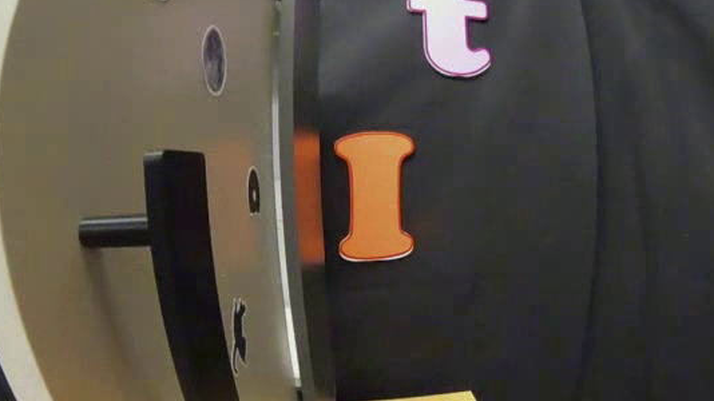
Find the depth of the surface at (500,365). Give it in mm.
About 282 mm
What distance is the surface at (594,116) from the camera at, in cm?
About 27.5 cm
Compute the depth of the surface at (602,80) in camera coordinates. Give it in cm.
About 27.5 cm
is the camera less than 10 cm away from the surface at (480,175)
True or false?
False
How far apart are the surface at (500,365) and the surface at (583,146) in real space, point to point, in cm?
About 19.3 cm
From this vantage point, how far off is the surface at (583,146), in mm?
About 275 mm
